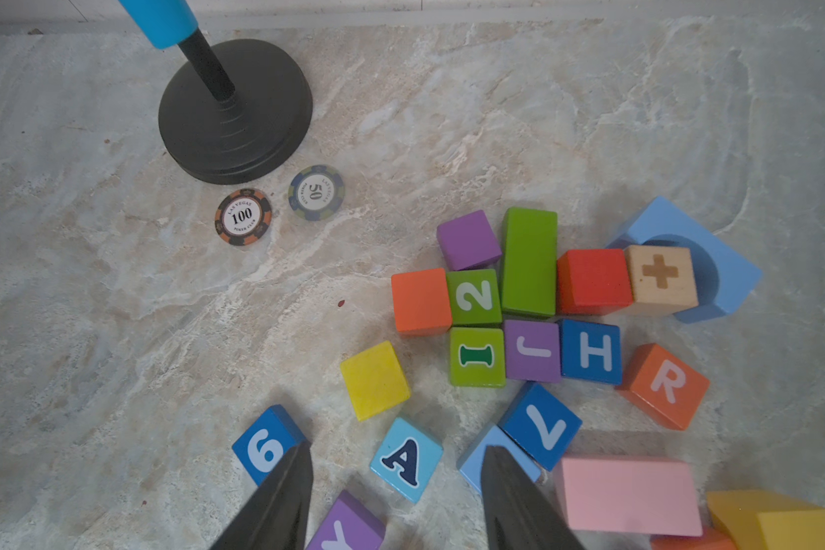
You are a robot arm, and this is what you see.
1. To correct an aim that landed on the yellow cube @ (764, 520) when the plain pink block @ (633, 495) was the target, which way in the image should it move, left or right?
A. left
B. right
A
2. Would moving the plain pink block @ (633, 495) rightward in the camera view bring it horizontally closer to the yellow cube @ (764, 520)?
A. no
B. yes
B
